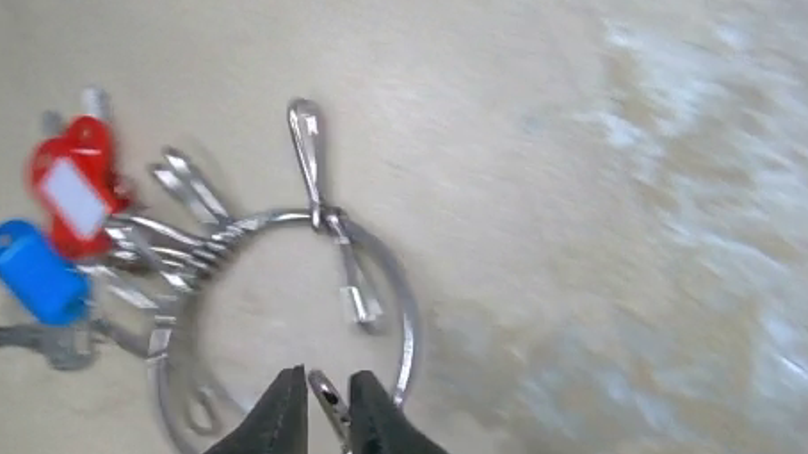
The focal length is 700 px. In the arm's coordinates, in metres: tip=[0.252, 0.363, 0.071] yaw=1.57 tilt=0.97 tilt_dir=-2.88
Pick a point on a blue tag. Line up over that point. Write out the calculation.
Blue tag: at (20, 259)
Where the gripper would land: (392, 368)
Gap right in the image ≈ -0.131 m
Gap up in the image ≈ 0.037 m
Image right, in the arm's axes = (cos(yaw), sin(yaw)) = (cos(1.57), sin(1.57)) = (0.001, 1.000)
Image up, in the arm's axes = (-sin(yaw), cos(yaw)) = (-1.000, 0.001)
Move = gap right × image right + gap up × image up = -0.131 × (0.001, 1.000) + 0.037 × (-1.000, 0.001) = (-0.037, -0.131) m
New position = tip + move = (0.252, 0.363) + (-0.037, -0.131) = (0.215, 0.232) m
Length of the move = √((-0.037)² + (-0.131)²) = 0.136 m
Lined up before moving (within 0.02 m)? 0.136 ≥ 0.02, so no
